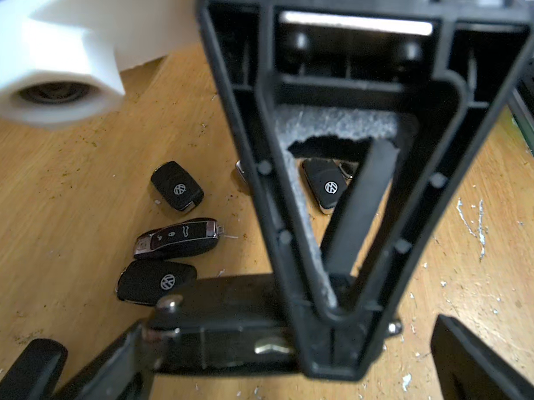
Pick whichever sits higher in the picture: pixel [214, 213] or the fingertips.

Pixel [214, 213].

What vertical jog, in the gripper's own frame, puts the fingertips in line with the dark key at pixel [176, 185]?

6.4 cm down.

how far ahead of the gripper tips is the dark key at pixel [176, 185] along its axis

19.5 cm.

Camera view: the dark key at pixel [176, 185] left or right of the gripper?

Left.

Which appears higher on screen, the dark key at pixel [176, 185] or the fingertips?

The dark key at pixel [176, 185].

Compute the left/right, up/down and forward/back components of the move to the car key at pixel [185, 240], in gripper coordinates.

9.2 cm left, 8.3 cm down, 14.0 cm forward.

